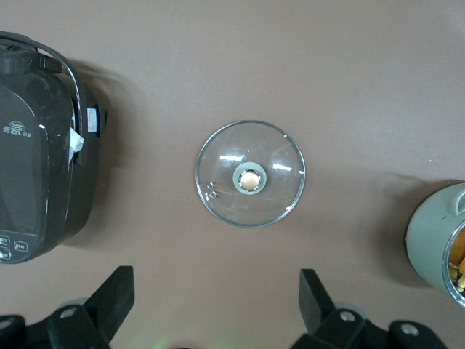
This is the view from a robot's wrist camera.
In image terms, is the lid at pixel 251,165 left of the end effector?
No.
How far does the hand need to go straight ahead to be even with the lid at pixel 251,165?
Around 0.437 m to go.
